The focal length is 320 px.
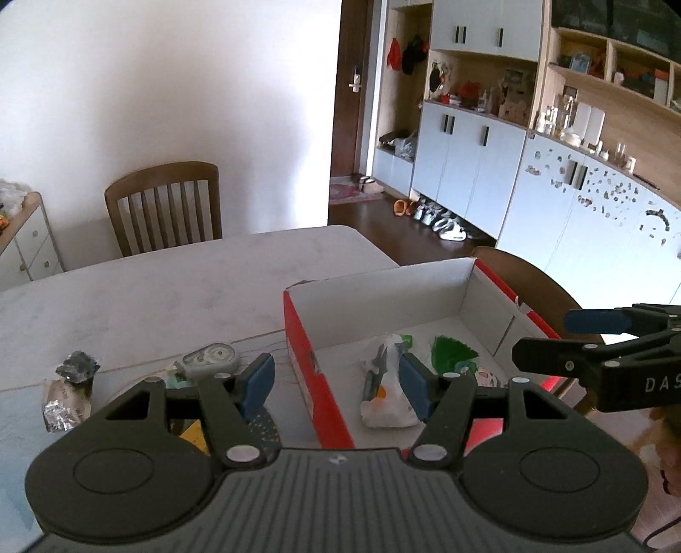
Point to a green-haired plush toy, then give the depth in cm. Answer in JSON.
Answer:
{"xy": [453, 351], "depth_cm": 39.7}

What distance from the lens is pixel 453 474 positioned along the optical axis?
0.167 ft

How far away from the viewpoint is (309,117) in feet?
3.619

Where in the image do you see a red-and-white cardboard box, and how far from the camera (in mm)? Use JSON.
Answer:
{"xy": [324, 396], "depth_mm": 245}

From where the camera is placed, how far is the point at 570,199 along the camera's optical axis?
1298mm

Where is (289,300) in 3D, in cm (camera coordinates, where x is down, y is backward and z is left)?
(2.3, -32.3, 5.0)

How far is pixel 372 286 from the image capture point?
1.274 feet

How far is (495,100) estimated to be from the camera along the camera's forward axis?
1.771m

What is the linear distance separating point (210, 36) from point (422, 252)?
1742 millimetres

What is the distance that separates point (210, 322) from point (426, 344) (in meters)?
0.301

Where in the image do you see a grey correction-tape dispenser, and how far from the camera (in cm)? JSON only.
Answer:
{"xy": [211, 355], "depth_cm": 35.3}

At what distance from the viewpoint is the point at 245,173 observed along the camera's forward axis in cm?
115.2

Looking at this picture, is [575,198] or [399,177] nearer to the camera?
[575,198]

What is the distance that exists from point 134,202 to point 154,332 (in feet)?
2.635

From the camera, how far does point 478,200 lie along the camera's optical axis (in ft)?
6.237

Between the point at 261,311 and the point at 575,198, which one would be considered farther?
the point at 575,198

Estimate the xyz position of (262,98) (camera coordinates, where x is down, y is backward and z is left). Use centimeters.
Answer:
(-66.2, -100.4, 27.3)

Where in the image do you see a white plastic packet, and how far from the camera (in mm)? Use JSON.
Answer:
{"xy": [385, 396], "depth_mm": 290}

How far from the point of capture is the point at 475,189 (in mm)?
1907

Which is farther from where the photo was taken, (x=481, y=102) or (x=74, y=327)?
(x=481, y=102)

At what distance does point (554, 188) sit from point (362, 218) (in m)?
1.419
